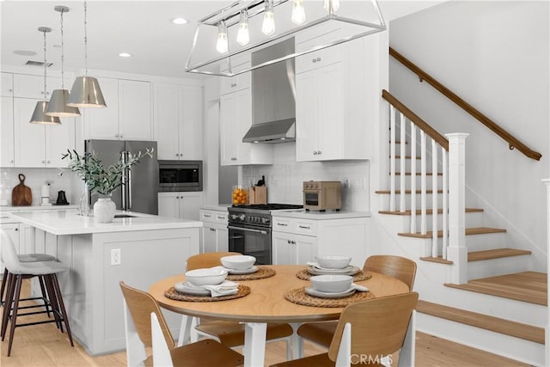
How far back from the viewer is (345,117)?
4.98 m

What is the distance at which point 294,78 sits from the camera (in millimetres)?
5609

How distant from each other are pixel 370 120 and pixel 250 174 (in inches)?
91.4

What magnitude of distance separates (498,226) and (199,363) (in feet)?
13.1

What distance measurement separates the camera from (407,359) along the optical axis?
87.6 inches

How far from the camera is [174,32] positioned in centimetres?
539

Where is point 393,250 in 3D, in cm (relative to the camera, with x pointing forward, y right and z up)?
(488, 109, -62)

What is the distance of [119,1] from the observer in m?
4.46

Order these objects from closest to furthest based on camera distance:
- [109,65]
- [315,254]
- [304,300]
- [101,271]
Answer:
[304,300]
[101,271]
[315,254]
[109,65]

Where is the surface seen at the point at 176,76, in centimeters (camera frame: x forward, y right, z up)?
(775, -144, 156)

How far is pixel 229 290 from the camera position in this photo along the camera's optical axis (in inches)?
91.3

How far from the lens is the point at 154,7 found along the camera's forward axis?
462 centimetres

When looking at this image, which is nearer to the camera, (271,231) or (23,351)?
(23,351)

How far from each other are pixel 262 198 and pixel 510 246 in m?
2.83

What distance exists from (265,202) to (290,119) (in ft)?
4.25

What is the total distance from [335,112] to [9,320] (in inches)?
136

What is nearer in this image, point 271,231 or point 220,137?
point 271,231

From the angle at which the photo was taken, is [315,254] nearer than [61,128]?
Yes

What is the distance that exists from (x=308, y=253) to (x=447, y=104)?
2.48 metres

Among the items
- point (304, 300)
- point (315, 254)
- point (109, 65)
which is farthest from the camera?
point (109, 65)

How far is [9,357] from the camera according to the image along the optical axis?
3.75m

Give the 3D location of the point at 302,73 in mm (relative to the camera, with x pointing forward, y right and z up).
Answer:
(5449, 278, 1130)

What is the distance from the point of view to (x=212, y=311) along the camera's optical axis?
206cm
